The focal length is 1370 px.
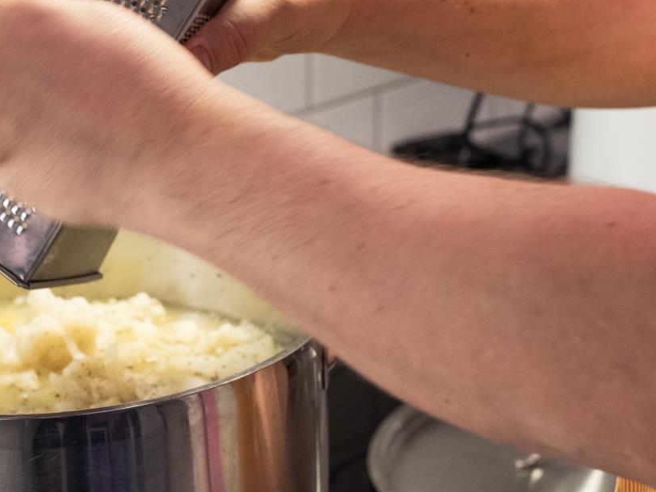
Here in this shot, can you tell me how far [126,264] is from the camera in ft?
2.94

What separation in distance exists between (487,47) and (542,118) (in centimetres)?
68

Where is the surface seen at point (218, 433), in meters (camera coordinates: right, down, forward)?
(-0.05, 0.08, 0.60)

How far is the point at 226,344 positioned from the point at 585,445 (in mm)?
381

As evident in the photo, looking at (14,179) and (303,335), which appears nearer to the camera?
(14,179)

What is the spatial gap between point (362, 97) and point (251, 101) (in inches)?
34.5

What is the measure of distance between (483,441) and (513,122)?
55cm

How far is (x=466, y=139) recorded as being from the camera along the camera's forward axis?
145 centimetres

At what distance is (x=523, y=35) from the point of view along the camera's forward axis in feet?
2.91

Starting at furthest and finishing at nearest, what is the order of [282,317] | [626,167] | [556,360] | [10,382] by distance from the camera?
[626,167]
[282,317]
[10,382]
[556,360]

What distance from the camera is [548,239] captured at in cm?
47

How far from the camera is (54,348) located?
736mm

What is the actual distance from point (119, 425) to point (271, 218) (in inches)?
5.3

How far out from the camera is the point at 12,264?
2.06 feet

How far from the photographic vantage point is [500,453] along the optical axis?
3.42 feet

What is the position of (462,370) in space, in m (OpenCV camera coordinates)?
(0.05, 0.04, 0.49)

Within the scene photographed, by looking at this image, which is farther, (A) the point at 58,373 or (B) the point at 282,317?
(B) the point at 282,317

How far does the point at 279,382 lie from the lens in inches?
24.8

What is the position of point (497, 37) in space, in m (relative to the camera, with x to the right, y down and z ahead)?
(0.11, -0.13, 0.88)

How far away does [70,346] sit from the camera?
0.75m

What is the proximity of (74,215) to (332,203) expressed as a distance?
11cm

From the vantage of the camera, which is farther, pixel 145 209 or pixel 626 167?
pixel 626 167

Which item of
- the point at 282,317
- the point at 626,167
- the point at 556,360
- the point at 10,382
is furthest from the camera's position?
the point at 626,167
